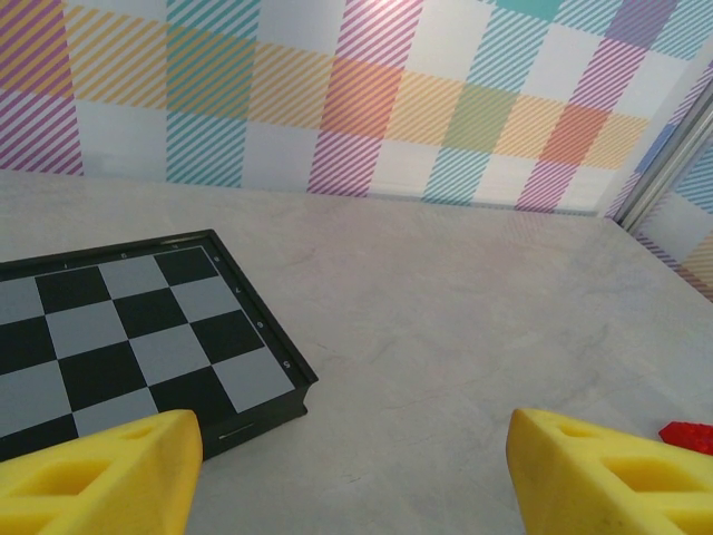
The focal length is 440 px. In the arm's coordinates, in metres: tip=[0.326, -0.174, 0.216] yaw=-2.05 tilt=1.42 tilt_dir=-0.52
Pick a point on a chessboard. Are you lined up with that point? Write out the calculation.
Chessboard: pixel (123, 333)
Where the gripper would land if lowered straight down: below the picture
Error right in the picture ≈ -0.114 m
Error up in the picture ≈ 0.153 m
Picture right, in the arm's axes = (cos(yaw), sin(yaw)) = (cos(-2.05), sin(-2.05)) = (-0.461, -0.887)
Picture up, in the arm's axes = (-sin(yaw), cos(yaw)) = (0.887, -0.461)
Move = error right × picture right + error up × picture up = -0.114 × (-0.461, -0.887) + 0.153 × (0.887, -0.461) = (0.188, 0.031) m
New position = tip + move = (0.326, -0.174) + (0.188, 0.031) = (0.514, -0.143) m
Length of the move = √(0.188² + 0.031²) = 0.191 m
Lined up (within 0.02 m)? 0.191 ≥ 0.02, so no
